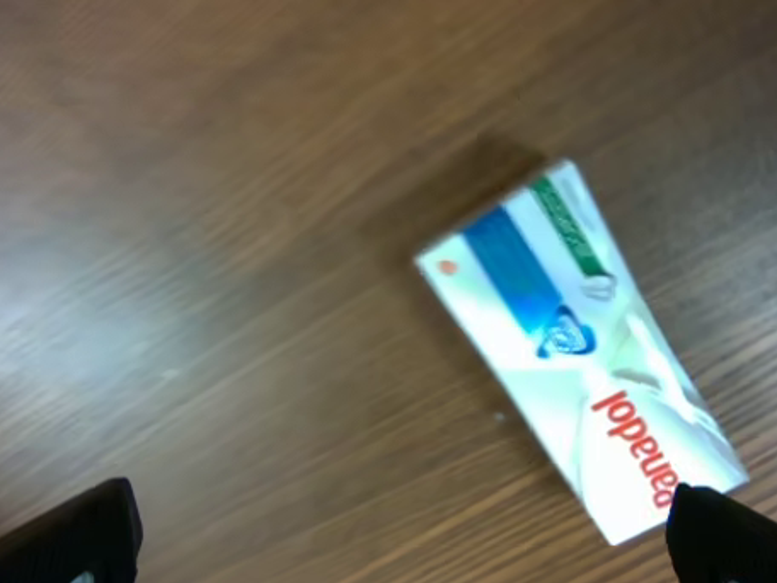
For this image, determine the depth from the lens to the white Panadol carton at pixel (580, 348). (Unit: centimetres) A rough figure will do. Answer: 16 cm
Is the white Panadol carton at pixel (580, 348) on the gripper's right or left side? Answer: right
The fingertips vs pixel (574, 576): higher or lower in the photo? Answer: higher
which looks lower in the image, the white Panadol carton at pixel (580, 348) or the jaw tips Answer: the jaw tips
